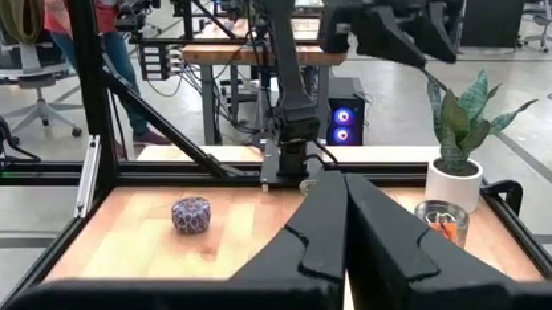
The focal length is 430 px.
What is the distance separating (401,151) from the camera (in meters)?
0.97

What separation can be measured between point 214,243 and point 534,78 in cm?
466.7

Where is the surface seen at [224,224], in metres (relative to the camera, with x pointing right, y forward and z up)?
(-0.084, 0.746, -0.116)

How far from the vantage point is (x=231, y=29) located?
2.23 metres

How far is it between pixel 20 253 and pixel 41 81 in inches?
59.18

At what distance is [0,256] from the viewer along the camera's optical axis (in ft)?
6.57

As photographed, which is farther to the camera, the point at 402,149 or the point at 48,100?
the point at 48,100

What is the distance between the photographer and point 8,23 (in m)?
2.78

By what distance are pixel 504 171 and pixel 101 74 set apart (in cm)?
257.5

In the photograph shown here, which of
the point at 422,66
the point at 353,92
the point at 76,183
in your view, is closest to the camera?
the point at 422,66

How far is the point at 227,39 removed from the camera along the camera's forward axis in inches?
84.14

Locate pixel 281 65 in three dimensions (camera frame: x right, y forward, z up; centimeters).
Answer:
(1.2, 79.5, 16.8)

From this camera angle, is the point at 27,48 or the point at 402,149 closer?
the point at 402,149

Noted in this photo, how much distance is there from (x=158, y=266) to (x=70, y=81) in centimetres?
394.3

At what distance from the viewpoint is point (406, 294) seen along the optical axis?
0.06 metres

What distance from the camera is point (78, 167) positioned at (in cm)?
89.3

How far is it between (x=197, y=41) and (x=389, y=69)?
304.0cm

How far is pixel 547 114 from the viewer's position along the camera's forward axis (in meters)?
3.56

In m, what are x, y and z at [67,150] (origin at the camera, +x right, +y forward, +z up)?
(-1.367, 2.928, 0.037)

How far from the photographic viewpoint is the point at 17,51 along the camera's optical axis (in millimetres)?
2922

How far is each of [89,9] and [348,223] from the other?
0.77 metres

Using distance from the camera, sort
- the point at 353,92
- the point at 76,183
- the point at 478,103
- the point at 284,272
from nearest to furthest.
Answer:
the point at 284,272
the point at 478,103
the point at 76,183
the point at 353,92

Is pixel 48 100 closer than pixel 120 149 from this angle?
No
